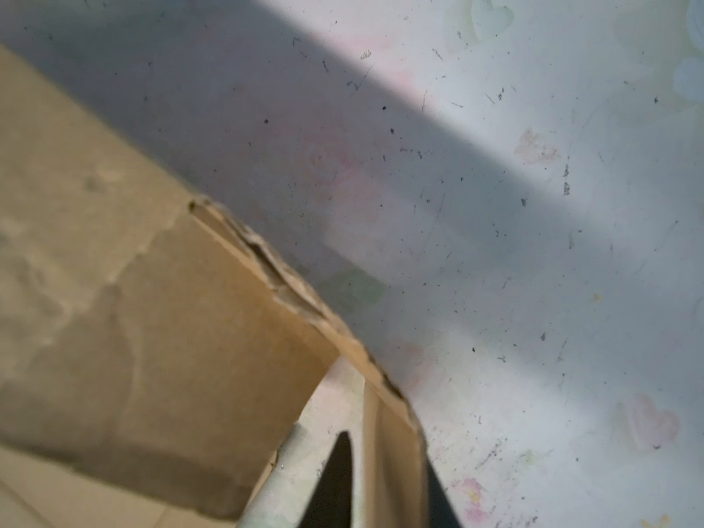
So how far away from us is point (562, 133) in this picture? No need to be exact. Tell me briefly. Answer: I'd say 21 centimeters.
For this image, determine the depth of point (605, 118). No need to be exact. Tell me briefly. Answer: Around 21 centimeters.
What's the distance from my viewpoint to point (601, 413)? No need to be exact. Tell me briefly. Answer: I'd say 19 centimeters.
